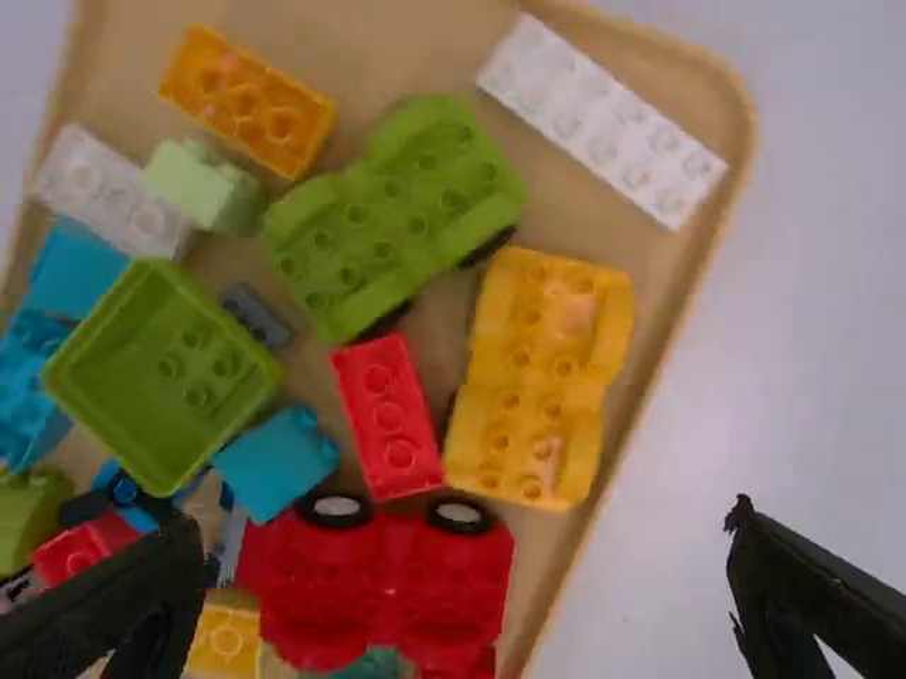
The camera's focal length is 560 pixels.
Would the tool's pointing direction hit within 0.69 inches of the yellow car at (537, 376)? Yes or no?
no
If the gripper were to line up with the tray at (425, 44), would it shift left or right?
left
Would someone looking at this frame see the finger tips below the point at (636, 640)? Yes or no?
no
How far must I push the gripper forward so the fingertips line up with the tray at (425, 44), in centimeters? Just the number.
18.0
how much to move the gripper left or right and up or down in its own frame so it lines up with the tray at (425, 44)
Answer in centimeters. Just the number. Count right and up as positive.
[-1.6, 8.4]
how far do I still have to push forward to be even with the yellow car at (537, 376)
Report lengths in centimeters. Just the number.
11.1
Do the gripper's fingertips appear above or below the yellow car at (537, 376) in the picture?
below
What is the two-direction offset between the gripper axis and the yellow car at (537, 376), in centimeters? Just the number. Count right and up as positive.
[2.6, -2.9]
